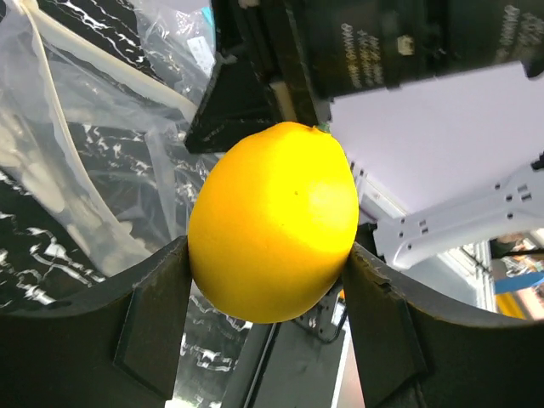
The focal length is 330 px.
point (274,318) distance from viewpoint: 12.7 cm.
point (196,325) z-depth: 41.4 cm.
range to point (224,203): 12.1 cm.
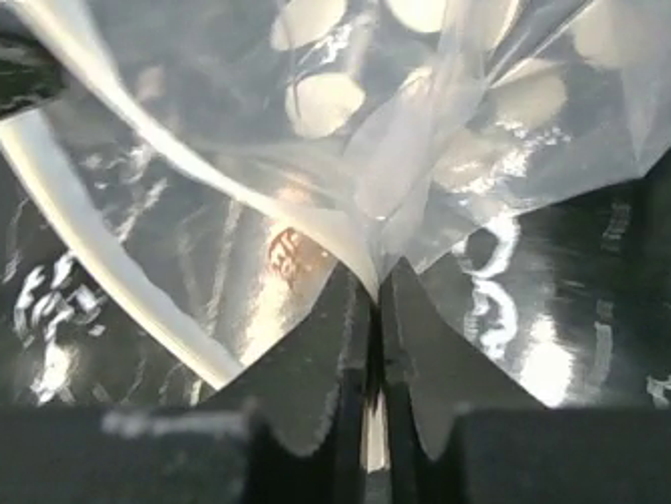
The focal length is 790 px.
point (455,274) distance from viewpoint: 35.1 cm.
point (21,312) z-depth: 42.7 cm.
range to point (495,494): 3.3 cm.
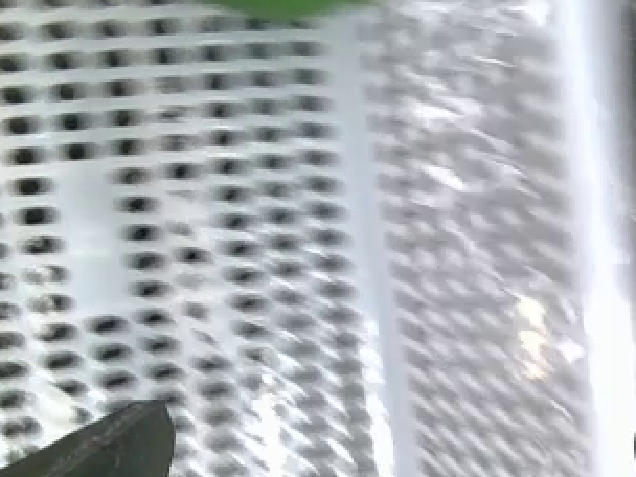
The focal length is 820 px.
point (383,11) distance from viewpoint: 28.4 cm.
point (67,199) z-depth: 27.5 cm.
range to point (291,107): 29.4 cm.
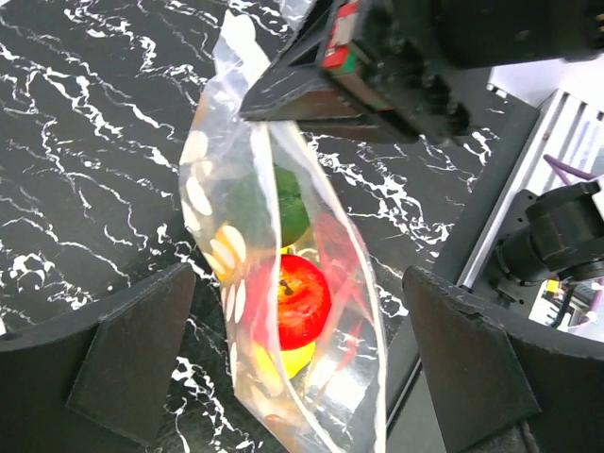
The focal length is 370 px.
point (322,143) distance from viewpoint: 49.2 cm.
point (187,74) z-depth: 51.3 cm.
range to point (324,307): 28.7 cm.
